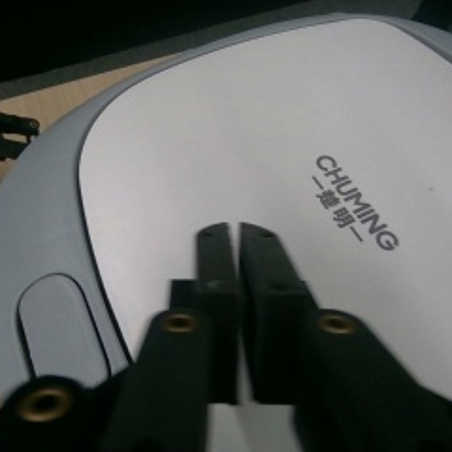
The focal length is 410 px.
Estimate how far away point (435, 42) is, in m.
0.161
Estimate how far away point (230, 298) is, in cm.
7.7
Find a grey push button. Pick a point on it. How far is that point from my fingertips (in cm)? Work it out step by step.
Where the fingertips would meet: pixel (223, 257), depth ≈ 11.2 cm
Grey push button: pixel (61, 336), depth ≈ 11.5 cm
Ahead = object depth - fingertip depth = 11.5 - 11.2 = 0.3 cm
Right of the fingertips ≈ -4.5 cm
Down from the fingertips ≈ 2.2 cm
Straight-line distance = sqrt(ahead^2 + right^2 + down^2) = sqrt(0.3^2 + (-4.5)^2 + 2.2^2) = 5.0 cm
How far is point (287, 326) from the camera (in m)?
0.076
